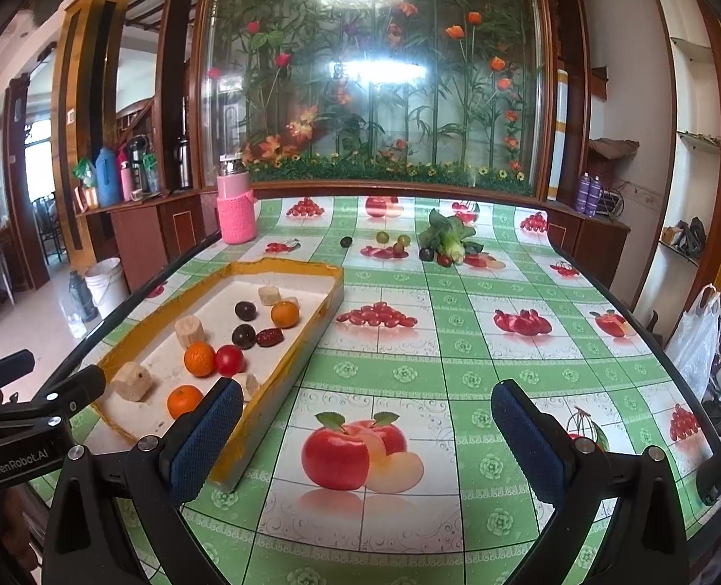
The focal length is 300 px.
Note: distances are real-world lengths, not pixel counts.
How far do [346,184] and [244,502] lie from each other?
1316mm

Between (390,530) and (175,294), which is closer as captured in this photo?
(390,530)

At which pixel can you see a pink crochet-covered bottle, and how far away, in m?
(235, 206), 0.532 m

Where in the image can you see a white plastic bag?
(697, 338)

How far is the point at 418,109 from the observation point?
3.993ft

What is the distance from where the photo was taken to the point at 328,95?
1.182 m

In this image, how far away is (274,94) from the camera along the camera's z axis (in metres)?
1.176

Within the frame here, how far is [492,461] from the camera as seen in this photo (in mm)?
188

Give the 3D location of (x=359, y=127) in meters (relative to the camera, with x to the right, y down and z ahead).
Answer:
(-0.007, -0.785, 1.272)

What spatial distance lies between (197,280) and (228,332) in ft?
0.568

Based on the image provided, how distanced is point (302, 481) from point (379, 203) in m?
0.615

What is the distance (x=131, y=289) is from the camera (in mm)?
1474

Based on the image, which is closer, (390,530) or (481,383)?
(390,530)

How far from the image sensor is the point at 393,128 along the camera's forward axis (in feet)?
4.162

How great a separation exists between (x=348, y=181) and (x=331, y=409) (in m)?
1.259

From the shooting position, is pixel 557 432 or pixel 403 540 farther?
pixel 403 540

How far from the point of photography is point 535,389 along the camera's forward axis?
0.251 meters

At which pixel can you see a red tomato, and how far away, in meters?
(230, 360), 0.254 meters

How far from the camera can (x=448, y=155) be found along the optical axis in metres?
1.323

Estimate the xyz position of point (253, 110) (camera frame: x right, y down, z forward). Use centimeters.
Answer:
(-53.6, -90.5, 121.6)
